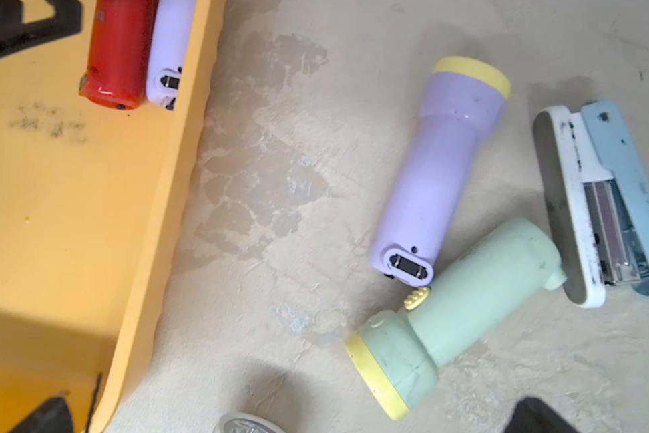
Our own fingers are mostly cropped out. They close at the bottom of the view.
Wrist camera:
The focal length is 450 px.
finger alignment to the lilac flashlight at (467,90) ... right by 9.4 centimeters / up by 1.6 centimeters
fingertip-to-stapler at (609,232) distance ... 22.9 centimeters
the lilac flashlight at (467,90) distance to camera ... 24.7 centimeters
